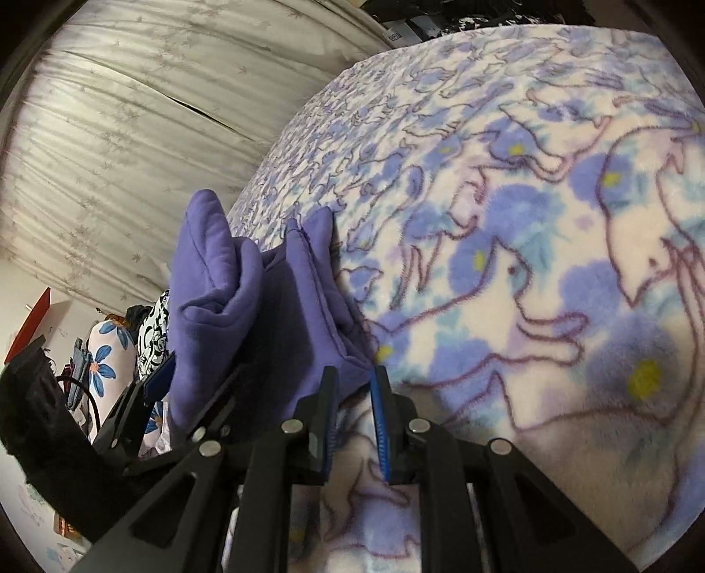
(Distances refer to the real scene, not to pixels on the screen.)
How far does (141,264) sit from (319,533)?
67.77 inches

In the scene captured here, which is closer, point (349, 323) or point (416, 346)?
point (416, 346)

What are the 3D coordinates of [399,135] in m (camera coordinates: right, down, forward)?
(0.056, -0.206, 0.282)

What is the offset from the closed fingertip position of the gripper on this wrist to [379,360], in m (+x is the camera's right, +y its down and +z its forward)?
(0.016, 0.001, 0.044)

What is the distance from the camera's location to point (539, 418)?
76 millimetres

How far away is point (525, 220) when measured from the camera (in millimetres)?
114

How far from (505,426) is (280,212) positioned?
1.707 ft

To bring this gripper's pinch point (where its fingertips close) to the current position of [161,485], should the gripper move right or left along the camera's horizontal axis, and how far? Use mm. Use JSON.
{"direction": "left", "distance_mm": 53}

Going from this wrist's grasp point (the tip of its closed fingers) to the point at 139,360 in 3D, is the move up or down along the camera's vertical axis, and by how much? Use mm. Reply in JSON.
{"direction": "down", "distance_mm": 143}

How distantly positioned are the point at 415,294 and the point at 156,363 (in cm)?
71.3

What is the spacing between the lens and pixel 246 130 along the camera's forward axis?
107.5 centimetres

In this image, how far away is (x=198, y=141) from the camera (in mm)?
1016

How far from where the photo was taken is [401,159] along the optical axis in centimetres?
25.4

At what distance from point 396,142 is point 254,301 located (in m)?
0.247

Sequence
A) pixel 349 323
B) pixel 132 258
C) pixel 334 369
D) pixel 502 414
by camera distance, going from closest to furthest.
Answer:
pixel 502 414 < pixel 334 369 < pixel 349 323 < pixel 132 258

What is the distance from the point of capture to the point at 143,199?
1077 mm

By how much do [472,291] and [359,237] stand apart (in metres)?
0.150

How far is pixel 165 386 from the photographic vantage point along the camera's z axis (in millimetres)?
158

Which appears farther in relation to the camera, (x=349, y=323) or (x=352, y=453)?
(x=349, y=323)

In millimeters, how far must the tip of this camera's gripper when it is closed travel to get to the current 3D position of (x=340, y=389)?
35

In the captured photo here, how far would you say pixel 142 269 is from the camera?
1255mm

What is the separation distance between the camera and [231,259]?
0.737ft

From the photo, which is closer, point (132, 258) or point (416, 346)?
point (416, 346)

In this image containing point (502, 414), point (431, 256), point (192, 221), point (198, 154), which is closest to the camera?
point (502, 414)

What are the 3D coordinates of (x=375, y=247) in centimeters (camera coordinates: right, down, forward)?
(1.9, -4.8, 23.0)

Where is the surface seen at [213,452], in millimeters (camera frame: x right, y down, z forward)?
(-42, 44, 64)

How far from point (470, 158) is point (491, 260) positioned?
0.099 m
